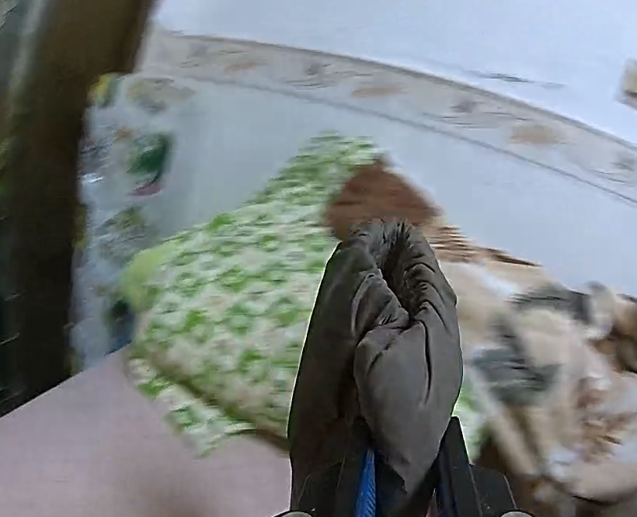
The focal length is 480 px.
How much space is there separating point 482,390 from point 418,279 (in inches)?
16.84

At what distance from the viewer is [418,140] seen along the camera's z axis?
82.3 cm

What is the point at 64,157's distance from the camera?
85.4cm

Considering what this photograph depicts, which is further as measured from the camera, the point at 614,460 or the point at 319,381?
the point at 614,460

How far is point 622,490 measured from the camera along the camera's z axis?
1.522ft

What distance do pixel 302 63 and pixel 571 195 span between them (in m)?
0.560

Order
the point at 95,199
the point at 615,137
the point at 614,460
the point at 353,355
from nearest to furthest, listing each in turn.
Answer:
the point at 353,355, the point at 614,460, the point at 615,137, the point at 95,199

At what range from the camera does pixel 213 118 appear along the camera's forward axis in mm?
980

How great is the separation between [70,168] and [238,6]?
47.9 cm

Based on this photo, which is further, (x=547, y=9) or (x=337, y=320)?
(x=547, y=9)

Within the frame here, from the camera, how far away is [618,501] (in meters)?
0.460

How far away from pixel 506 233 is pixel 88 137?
2.547 feet

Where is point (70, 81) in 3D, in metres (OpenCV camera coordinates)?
(-0.504, -0.353, 0.816)

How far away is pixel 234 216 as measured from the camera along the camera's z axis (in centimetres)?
71.9

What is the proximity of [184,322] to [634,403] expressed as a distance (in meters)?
0.623

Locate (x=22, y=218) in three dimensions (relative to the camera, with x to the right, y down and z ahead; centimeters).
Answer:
(-59.7, -9.2, 82.6)

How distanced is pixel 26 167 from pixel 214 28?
0.487m

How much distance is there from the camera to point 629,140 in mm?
677

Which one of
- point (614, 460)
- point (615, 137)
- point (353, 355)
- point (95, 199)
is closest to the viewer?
point (353, 355)

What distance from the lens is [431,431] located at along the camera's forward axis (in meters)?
0.104

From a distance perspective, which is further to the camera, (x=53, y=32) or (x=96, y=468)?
(x=53, y=32)

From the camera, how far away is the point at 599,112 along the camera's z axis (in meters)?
0.692

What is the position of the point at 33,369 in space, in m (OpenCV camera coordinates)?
(-0.660, 0.225, 0.928)
